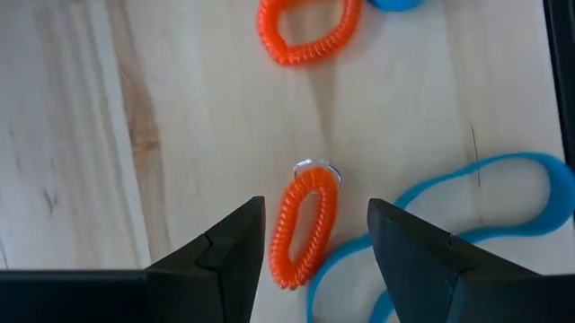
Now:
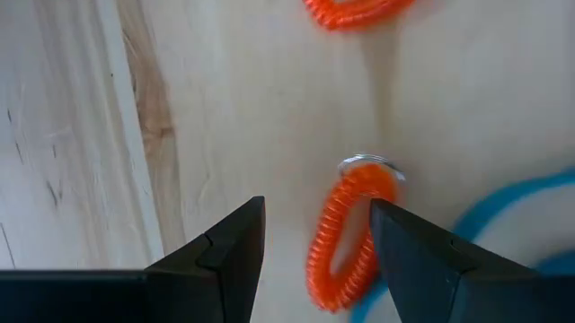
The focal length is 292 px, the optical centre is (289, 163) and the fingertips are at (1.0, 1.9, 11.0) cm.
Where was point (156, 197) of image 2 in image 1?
[143, 202]
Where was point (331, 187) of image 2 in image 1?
[287, 185]
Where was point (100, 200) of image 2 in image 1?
[92, 205]
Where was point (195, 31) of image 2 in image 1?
[179, 66]
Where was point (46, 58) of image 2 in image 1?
[49, 87]
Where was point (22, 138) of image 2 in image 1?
[22, 154]
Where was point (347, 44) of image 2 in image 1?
[297, 76]
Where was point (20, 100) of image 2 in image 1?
[22, 122]
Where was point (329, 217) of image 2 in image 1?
[287, 210]
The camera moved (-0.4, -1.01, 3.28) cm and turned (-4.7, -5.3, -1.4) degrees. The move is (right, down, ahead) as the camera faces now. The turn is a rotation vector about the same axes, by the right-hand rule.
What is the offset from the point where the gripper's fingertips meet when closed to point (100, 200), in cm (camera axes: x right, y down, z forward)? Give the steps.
Match in image 1: (92, 205)
Lens distortion: small
With the camera's turn undone = (92, 205) rotated by (4.7, 5.3, 1.4) degrees = (130, 175)
Parallax in x = 130 - 100 = 30 px
Pixels from centre = 130 - 289 = -159 px
Depth = (focal length * move right - pixels from centre * move ahead) / parallax = (292 * (-0.4) - (-159) * 3.28) / 30 = (-116.8 - (-521.52)) / 30 = 404.72 / 30 = 13.5 cm
Right of the camera ≈ -8.9 cm
Down from the camera ≈ 1.7 cm
Offset = (right, down, depth) - fingertips = (-8.9, 1.7, 13.5) - (1.0, 1.9, 11.0) = (-9.9, -0.2, 2.5) cm
Between the fingers? no
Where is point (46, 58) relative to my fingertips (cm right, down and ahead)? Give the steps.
Match in image 1: (49, 87)
Lens distortion: small
With the camera's turn undone = (49, 87) rotated by (4.7, 5.3, 1.4) degrees = (88, 62)
Parallax in x = 88 - 46 = 42 px
Pixels from centre = 88 - 289 = -201 px
Depth = (focal length * move right - pixels from centre * move ahead) / parallax = (292 * (-0.4) - (-201) * 3.28) / 42 = (-116.8 - (-659.28)) / 42 = 542.48 / 42 = 12.9 cm
Right of the camera ≈ -10.9 cm
Down from the camera ≈ -4.7 cm
Offset = (right, down, depth) - fingertips = (-10.9, -4.7, 12.9) - (1.0, 1.9, 11.0) = (-11.9, -6.6, 1.9) cm
Between the fingers? no
